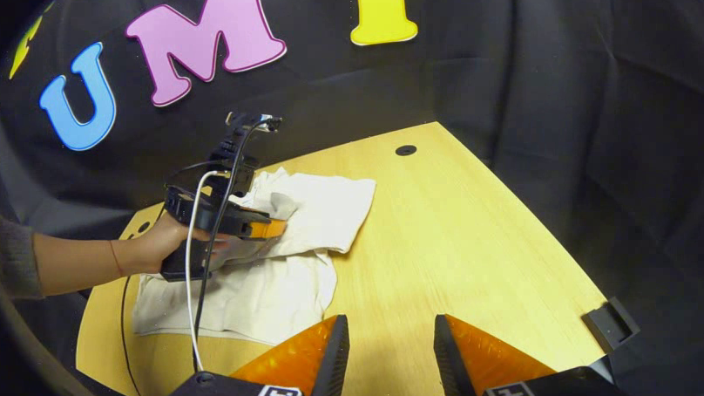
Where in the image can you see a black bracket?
(608, 324)

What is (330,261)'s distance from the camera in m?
0.445

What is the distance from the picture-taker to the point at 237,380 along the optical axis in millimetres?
75

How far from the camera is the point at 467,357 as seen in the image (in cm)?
9.6

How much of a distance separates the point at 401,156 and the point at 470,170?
18.5 centimetres

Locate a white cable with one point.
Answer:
[189,269]

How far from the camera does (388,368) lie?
0.897 feet

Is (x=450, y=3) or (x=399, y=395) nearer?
(x=399, y=395)

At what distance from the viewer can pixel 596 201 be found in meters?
0.524

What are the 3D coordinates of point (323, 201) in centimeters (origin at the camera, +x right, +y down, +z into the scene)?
(-5.9, 0.7, 57.7)

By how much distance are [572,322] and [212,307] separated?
0.538m

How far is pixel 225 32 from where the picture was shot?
48.7 cm

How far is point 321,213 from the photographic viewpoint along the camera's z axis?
1.761 ft

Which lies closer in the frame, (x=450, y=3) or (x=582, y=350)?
(x=582, y=350)

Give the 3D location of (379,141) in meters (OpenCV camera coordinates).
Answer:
(0.075, -0.179, 0.771)

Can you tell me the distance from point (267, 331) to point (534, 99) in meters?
0.820

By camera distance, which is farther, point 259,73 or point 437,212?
point 259,73

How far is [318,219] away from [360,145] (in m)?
0.350

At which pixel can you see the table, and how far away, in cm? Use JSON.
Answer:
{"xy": [448, 244], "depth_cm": 41.5}

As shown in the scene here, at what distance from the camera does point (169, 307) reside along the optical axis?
1.377 feet
